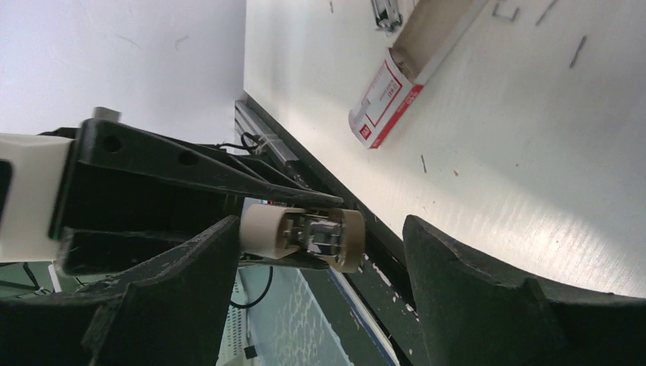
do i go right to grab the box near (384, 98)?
Yes.
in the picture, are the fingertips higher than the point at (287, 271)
Yes.
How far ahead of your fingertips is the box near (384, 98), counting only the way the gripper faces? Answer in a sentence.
In the pointing direction, the distance still to close between the jaws and the box near (384, 98) is 11.1 cm.
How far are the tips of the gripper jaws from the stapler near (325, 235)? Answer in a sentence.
The separation between the fingertips and the stapler near (325, 235) measures 0.9 cm.
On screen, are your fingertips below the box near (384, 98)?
Yes.
